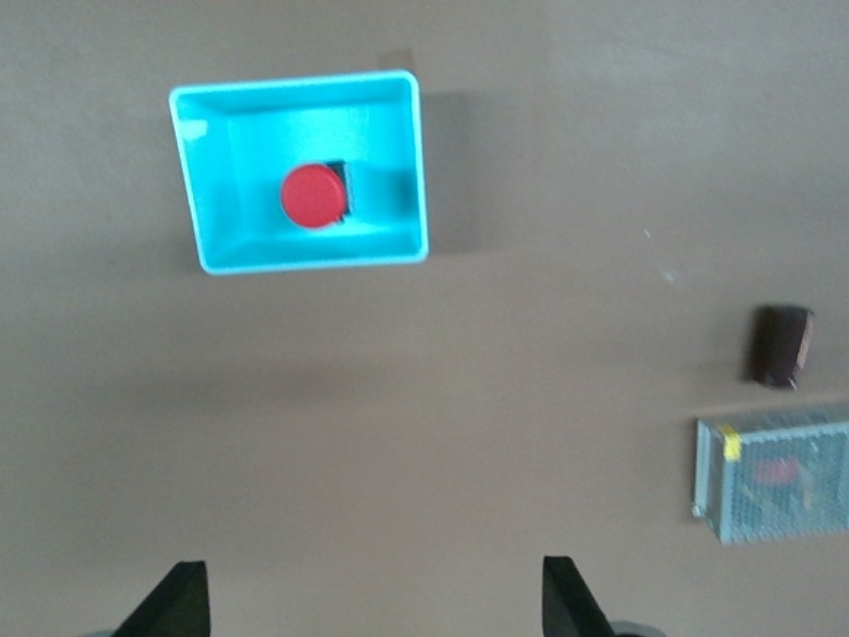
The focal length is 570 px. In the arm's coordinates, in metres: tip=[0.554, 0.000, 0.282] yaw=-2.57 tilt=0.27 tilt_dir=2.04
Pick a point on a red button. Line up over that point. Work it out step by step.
Red button: at (312, 196)
Going straight down, the gripper lands at: (409, 307)
Offset right in the picture ~ -0.052 m
Offset up in the picture ~ 0.089 m
Picture right, in the arm's axes = (cos(yaw), sin(yaw)) = (cos(-2.57), sin(-2.57)) = (-0.841, -0.541)
Picture up, in the arm's axes = (-sin(yaw), cos(yaw)) = (0.541, -0.841)
Move = offset right * picture right + offset up * picture up = -0.052 * (-0.841, -0.541) + 0.089 * (0.541, -0.841) = (0.092, -0.047) m
Goal = tip + move = (0.554, 0.000) + (0.092, -0.047) = (0.646, -0.047) m
Length of the move = sqrt(0.092**2 + (-0.047)**2) = 0.103 m
Lined up before moving (within 0.02 m)? 0.103 >= 0.02, so no
